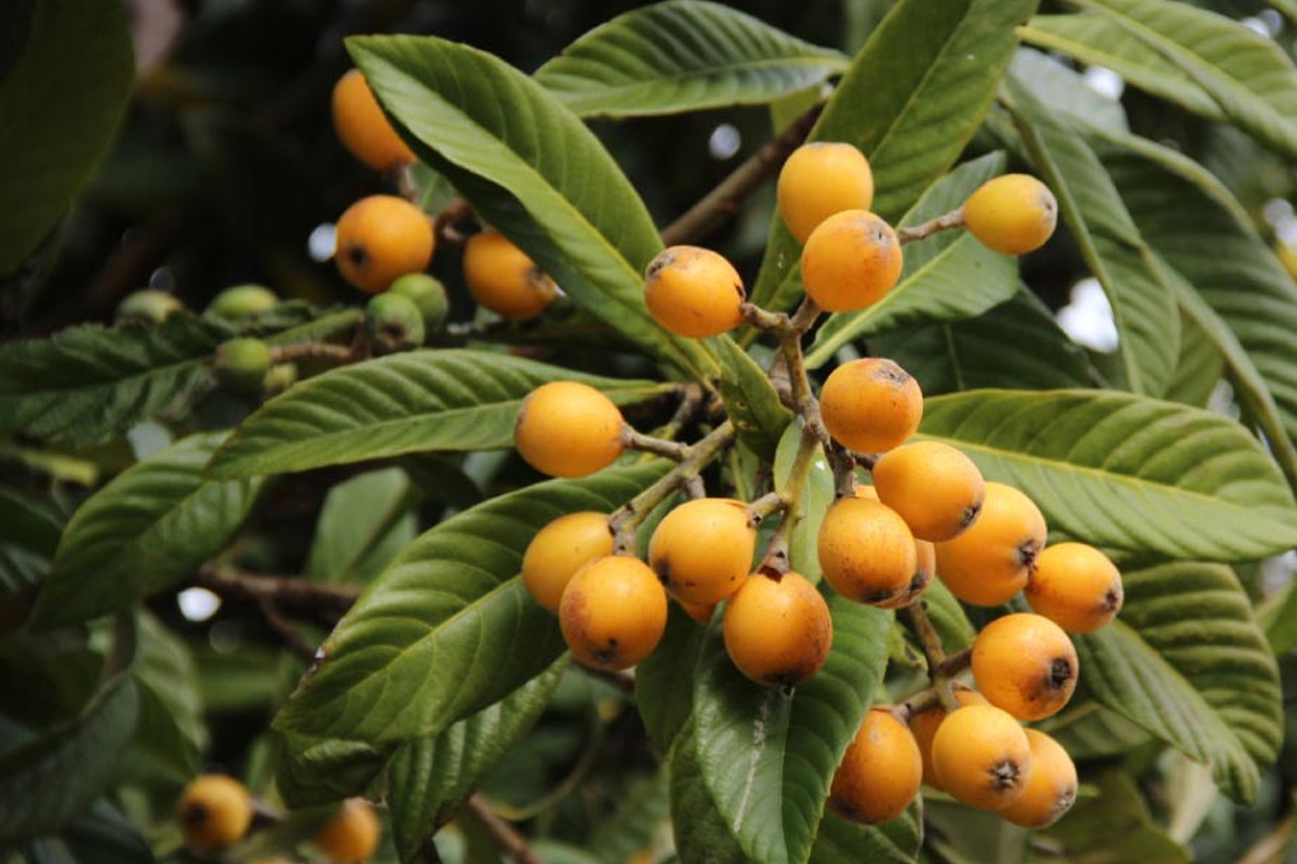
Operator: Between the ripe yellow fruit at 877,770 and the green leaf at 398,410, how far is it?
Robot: 20.4 cm
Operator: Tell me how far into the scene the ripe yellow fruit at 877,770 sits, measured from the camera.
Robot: 71.8 cm
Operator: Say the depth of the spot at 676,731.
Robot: 76.6 cm
